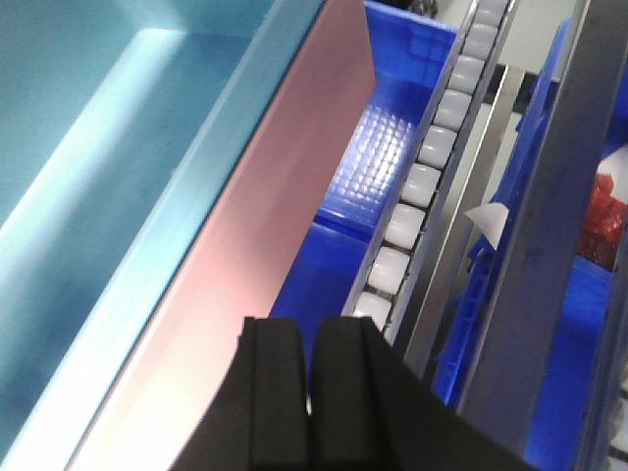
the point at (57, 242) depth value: 32.9 cm
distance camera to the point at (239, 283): 24.2 cm
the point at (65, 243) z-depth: 32.8 cm
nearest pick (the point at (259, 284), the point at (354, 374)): the point at (354, 374)
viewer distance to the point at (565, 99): 35.2 cm
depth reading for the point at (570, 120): 34.5 cm
